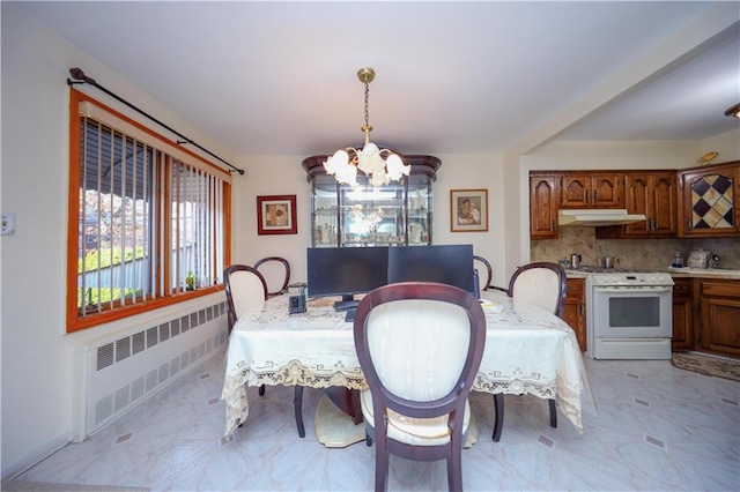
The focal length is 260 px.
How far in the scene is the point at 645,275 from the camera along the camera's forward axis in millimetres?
2611

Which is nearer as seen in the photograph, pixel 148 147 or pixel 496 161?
pixel 148 147

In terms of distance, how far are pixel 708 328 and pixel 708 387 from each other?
97 cm

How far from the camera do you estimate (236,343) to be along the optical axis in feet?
4.11

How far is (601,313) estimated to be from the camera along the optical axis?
8.63ft

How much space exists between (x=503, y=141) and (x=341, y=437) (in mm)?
3208

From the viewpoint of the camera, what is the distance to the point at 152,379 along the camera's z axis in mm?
1936

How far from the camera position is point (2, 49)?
1249 mm

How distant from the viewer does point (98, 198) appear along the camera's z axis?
1.69m

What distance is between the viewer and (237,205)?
132 inches

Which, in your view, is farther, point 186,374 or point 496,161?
point 496,161

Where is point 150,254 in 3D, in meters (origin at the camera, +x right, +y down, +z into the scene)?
(-1.78, 0.07, 2.13)

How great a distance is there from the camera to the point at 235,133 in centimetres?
267

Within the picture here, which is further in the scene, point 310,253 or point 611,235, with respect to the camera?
point 611,235

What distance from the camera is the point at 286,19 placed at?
133 cm

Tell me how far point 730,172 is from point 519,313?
10.4ft

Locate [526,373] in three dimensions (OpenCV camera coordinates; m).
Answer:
(0.72, 0.59, 1.20)

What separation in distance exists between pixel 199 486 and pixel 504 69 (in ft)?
9.52

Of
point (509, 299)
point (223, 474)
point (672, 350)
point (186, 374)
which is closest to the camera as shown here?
point (223, 474)

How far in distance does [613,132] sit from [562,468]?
323 centimetres

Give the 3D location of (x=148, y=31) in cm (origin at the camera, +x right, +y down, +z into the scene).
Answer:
(-119, -115, 141)

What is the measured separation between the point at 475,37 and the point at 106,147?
7.97 ft

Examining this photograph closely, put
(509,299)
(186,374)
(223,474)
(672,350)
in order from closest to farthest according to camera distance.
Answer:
(223,474), (509,299), (186,374), (672,350)
